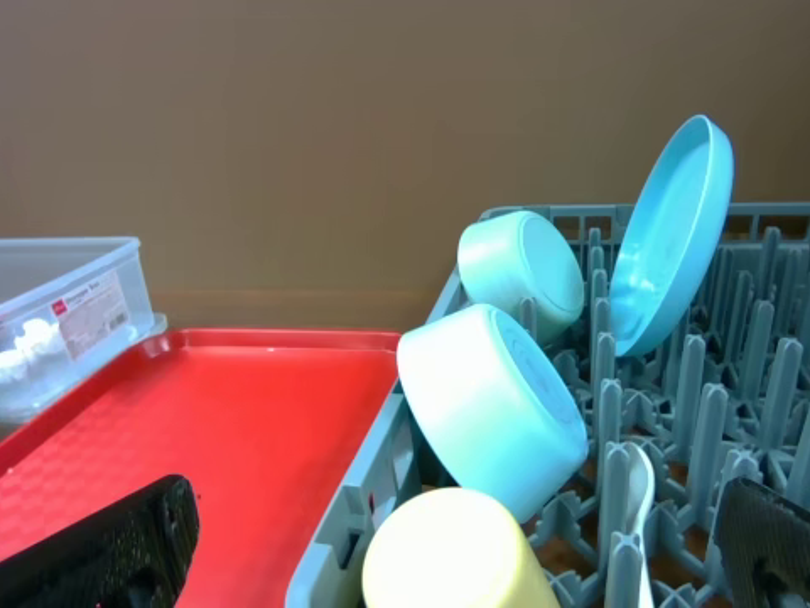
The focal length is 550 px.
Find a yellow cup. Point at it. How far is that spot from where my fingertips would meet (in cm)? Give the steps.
Where the fingertips would meet: at (456, 503), depth ≈ 9.5 cm
Yellow cup: at (449, 558), depth ≈ 17.9 cm
Forward = object depth − fingertip depth = 17.9 − 9.5 = 8.4 cm
Right of the fingertips ≈ -0.2 cm
Down from the fingertips ≈ 4.9 cm
Total distance = √(forward² + right² + down²) = √(8.4² + (-0.2)² + 4.9²) = 9.7 cm
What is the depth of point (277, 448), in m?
0.406
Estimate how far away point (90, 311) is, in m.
0.502
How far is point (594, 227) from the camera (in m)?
0.566
